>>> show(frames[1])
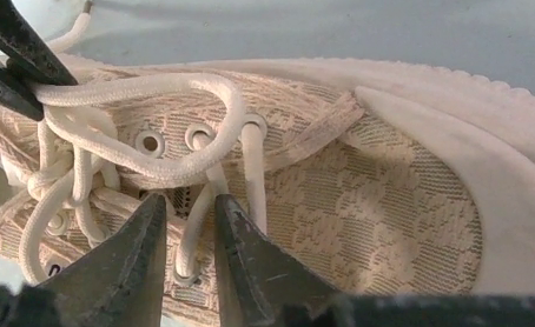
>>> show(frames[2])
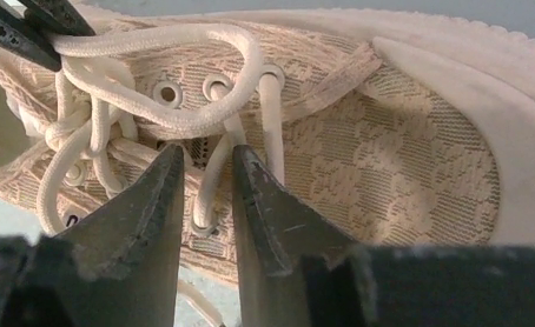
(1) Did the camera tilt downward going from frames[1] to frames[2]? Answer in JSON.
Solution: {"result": "yes"}
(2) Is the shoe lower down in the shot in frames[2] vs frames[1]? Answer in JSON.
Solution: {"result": "no"}
